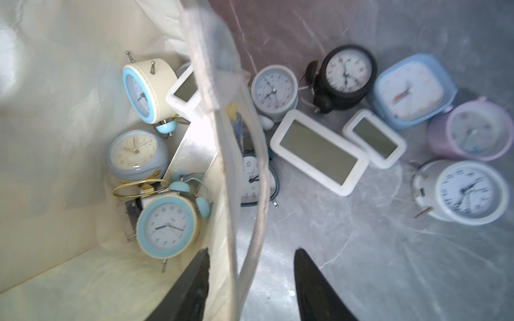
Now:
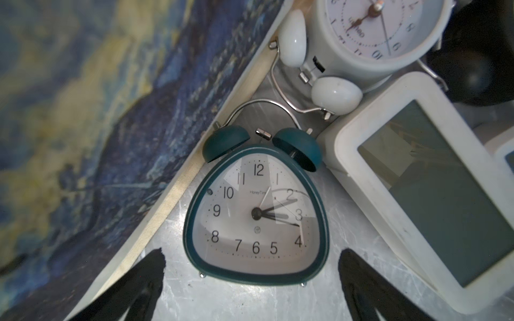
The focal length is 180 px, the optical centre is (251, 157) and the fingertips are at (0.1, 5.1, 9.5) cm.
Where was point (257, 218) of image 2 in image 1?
[251, 182]
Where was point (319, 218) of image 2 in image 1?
[272, 174]
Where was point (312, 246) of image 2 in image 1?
[273, 186]
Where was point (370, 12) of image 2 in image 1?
[272, 91]
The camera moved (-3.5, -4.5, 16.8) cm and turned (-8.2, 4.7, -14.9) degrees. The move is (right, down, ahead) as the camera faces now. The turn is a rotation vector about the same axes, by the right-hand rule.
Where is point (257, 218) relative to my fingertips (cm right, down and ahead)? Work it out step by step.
Match in image 1: (251, 182)
Lens distortion: small
With the camera's turn undone = (251, 182) rotated by (8.2, -4.7, 14.9) degrees = (233, 154)
Disparity in y = 154 − 218 = -64 px
Pixels from centre = 154 − 157 = -3 px
Depth = (focal length × move down − pixels from centre × move ahead) ÷ disparity = (180 × (-4.5) − (-3) × 16.8) ÷ (-64) = (-810 − (-50.4)) ÷ (-64) = -759.6 ÷ (-64) = 11.9 cm
Right of the camera ≈ 0.4 cm
Down from the camera ≈ 3.8 cm
From the fingertips = (right, down, depth) − fingertips = (0.4, 3.8, 11.9) − (0.1, 5.1, 9.5) = (0.3, -1.3, 2.4) cm
Between the fingers? no
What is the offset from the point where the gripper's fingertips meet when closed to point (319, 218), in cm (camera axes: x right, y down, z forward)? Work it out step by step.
Match in image 1: (272, 174)
Lens distortion: small
With the camera's turn undone = (272, 174) rotated by (8.2, -4.7, 14.9) degrees = (256, 151)
Disparity in y = 151 − 218 = -67 px
Pixels from centre = 151 − 157 = -6 px
Depth = (focal length × move down − pixels from centre × move ahead) ÷ disparity = (180 × (-4.5) − (-6) × 16.8) ÷ (-67) = (-810 − (-100.8)) ÷ (-67) = -709.2 ÷ (-67) = 10.6 cm
Right of the camera ≈ 4.0 cm
Down from the camera ≈ 3.4 cm
From the fingertips = (right, down, depth) − fingertips = (4.0, 3.4, 10.6) − (0.1, 5.1, 9.5) = (3.9, -1.7, 1.1) cm
Between the fingers? no
